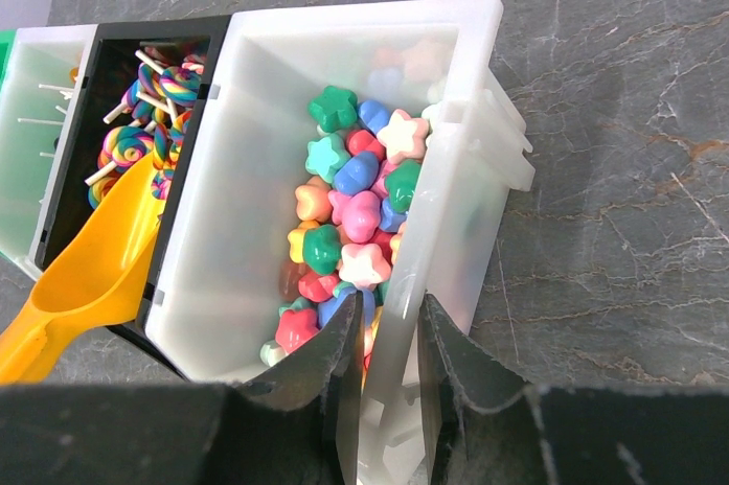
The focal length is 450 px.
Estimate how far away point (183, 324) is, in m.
0.193
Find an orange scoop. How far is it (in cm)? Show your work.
Pixel: (87, 292)
Edges: (43, 274), (105, 324)
Span in the image = √((105 − 43)² + (324 − 274)²) = 80 px
Physical span ≈ 4.1 cm
Depth = focal length × physical span ÷ span in the image = 450 × 4.1 ÷ 80 = 23.1 cm
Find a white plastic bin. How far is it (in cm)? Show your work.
Pixel: (49, 49)
Edges: (1, 251), (51, 27)
Span in the image = √((51 − 1)² + (251 − 27)²) = 230 px
Physical span ≈ 16.4 cm
Depth = focal length × physical span ÷ span in the image = 450 × 16.4 ÷ 230 = 32.1 cm
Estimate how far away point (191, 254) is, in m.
0.189
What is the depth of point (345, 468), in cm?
9.4
